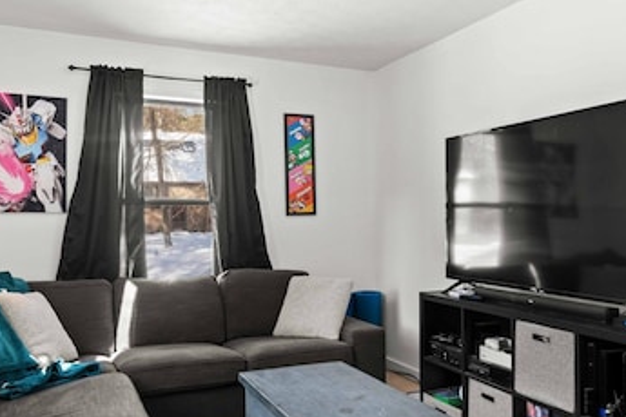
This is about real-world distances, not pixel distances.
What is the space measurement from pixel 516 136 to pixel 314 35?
166cm

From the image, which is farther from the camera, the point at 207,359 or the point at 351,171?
the point at 351,171

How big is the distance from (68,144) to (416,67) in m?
2.61

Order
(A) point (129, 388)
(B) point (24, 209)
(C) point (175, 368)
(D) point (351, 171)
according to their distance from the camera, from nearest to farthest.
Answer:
(A) point (129, 388)
(C) point (175, 368)
(B) point (24, 209)
(D) point (351, 171)

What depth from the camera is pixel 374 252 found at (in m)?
4.90

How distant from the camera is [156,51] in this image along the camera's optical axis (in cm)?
419

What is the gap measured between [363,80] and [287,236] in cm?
152

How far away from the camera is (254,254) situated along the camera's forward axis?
433 centimetres

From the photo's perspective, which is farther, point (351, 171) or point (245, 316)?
point (351, 171)

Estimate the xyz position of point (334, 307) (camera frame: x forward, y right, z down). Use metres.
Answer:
(3.88, 0.15, 0.67)

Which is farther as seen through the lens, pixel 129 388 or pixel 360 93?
pixel 360 93

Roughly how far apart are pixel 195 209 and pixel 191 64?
1.10 meters

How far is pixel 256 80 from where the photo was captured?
4505mm

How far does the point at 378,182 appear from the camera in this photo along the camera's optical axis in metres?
4.88

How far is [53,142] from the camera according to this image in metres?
3.87

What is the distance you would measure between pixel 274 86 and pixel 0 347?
274 centimetres

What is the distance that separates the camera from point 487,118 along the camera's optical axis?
3.67 meters

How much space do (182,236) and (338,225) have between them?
1.31m

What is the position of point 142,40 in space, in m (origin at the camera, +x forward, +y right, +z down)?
(4.09, -1.23, -1.21)

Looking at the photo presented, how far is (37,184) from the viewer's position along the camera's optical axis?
3.82 metres

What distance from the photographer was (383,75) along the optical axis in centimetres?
482

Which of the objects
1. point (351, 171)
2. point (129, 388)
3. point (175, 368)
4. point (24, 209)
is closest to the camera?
point (129, 388)

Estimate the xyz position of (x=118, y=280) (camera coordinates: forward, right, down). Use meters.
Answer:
(3.85, -1.32, 0.49)
